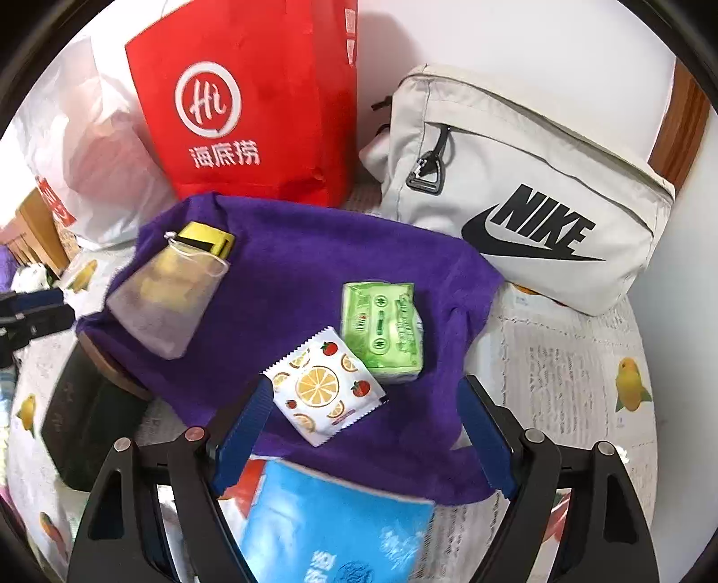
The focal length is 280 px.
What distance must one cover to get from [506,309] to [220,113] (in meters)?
0.327

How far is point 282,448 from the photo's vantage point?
137mm

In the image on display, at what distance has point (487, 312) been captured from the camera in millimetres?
185

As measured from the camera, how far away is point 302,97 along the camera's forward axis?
172 mm

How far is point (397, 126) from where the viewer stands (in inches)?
8.59

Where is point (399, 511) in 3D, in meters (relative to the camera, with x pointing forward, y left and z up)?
(0.103, -0.016, -0.098)

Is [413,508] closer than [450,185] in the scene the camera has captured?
Yes

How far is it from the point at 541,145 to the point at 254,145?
0.833ft

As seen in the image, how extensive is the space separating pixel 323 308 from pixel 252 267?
8.9 cm

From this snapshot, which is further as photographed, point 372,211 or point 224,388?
point 372,211

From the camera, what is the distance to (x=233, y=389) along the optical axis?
187 mm

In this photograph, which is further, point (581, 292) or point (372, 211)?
point (372, 211)

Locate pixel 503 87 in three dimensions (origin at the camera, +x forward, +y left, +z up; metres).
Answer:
(0.157, -0.118, 0.186)

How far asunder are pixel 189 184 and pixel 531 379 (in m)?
0.423

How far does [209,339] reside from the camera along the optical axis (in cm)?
20.7

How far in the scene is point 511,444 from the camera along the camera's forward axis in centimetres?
6.6

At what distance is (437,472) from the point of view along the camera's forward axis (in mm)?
132

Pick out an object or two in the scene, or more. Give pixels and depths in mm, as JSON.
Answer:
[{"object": "Nike bag", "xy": [525, 197], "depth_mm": 185}, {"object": "fruit-print sachet", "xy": [323, 386], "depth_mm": 171}, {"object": "blue box", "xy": [332, 529], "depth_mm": 96}, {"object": "green tissue pack", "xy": [381, 328], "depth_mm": 191}]
